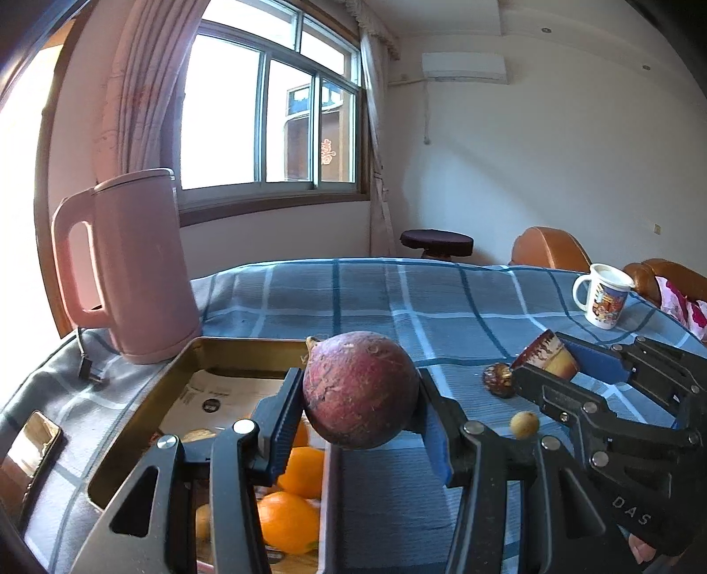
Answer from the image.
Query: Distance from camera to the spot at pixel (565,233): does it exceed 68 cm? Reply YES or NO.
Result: YES.
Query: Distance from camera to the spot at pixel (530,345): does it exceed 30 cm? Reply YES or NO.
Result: NO.
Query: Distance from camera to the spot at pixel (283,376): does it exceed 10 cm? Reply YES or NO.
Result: YES.
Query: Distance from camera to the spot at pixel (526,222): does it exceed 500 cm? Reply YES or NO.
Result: NO.
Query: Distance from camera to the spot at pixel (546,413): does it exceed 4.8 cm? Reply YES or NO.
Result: YES.
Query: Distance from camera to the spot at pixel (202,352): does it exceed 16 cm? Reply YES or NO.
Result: YES.
